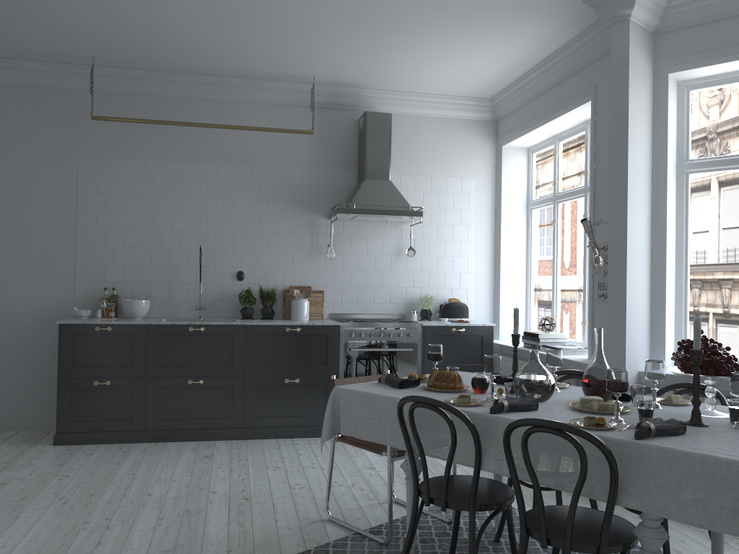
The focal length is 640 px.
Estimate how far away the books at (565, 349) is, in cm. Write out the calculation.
Edge pixels: (540, 350), (588, 351)
Real span ≈ 40.1 cm
Span in the image = √((588 − 540)² + (351 − 350)²) = 48 px
Distance from the camera = focal length × real span ÷ span in the image = 640 × 40.1 ÷ 48 = 534.7 cm
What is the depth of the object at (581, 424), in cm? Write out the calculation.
Edge pixels: (568, 420), (618, 426)
Real span ≈ 19.5 cm
Span in the image = √((618 − 568)² + (426 − 420)²) = 50 px
Distance from the camera = focal length × real span ÷ span in the image = 640 × 19.5 ÷ 50 = 249.6 cm
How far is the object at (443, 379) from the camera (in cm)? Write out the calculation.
Edge pixels: (428, 382), (463, 382)
Real span ≈ 18.3 cm
Span in the image = 463 − 428 = 35 px
Distance from the camera = focal length × real span ÷ span in the image = 640 × 18.3 ÷ 35 = 334.6 cm
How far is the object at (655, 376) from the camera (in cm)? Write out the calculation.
Edge pixels: (656, 359), (654, 407)
Real span ≈ 21.8 cm
Span in the image = √((656 − 654)² + (407 − 359)²) = 48 px
Distance from the camera = focal length × real span ÷ span in the image = 640 × 21.8 ÷ 48 = 290.7 cm
